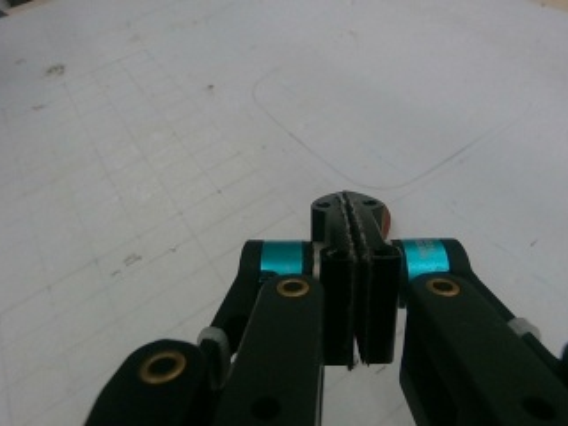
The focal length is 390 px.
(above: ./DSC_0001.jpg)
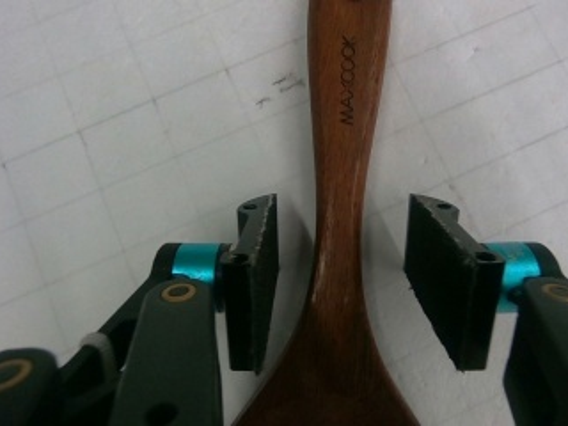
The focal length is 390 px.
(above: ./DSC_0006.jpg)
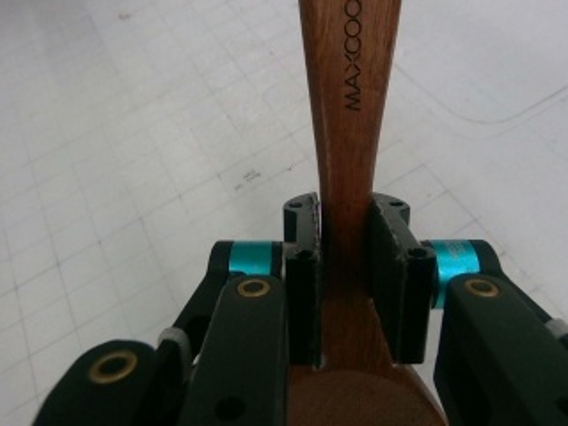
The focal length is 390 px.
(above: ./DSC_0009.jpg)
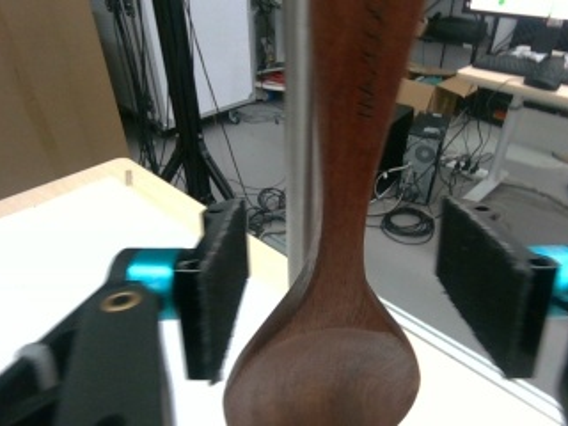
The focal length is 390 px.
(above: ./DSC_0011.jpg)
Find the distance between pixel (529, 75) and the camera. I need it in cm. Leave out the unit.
118.1
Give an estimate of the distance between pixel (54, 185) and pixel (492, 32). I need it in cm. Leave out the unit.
297.0
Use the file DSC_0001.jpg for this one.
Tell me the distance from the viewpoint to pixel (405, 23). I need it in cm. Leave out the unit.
29.9
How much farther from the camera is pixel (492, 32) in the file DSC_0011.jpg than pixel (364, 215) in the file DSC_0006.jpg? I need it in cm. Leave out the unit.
254.3
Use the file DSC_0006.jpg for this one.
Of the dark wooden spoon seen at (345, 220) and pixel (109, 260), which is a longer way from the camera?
pixel (109, 260)
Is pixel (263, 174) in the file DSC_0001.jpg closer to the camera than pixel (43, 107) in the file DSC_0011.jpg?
Yes
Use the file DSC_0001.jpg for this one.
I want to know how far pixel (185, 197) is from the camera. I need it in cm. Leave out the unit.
21.3
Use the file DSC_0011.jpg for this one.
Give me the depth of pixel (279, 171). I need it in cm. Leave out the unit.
208.5
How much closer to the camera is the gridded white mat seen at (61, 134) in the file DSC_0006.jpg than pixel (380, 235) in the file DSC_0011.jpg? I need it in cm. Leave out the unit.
147.7
